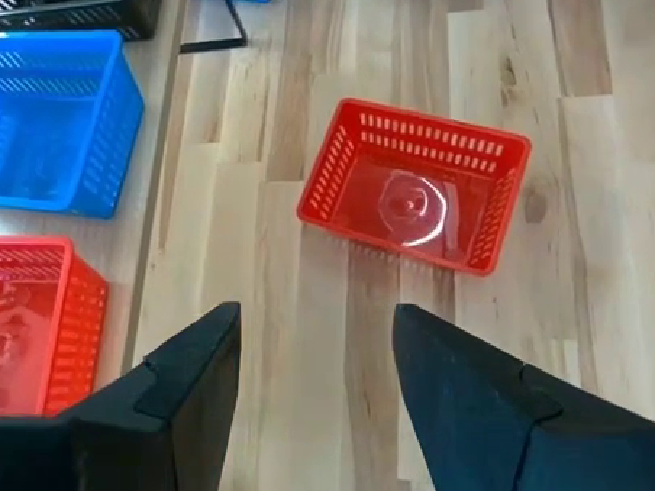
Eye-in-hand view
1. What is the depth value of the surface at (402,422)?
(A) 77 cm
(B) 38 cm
B
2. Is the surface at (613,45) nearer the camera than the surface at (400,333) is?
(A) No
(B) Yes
A
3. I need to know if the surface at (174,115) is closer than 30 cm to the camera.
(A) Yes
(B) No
B
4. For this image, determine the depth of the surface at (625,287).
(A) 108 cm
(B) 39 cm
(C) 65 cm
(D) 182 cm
B
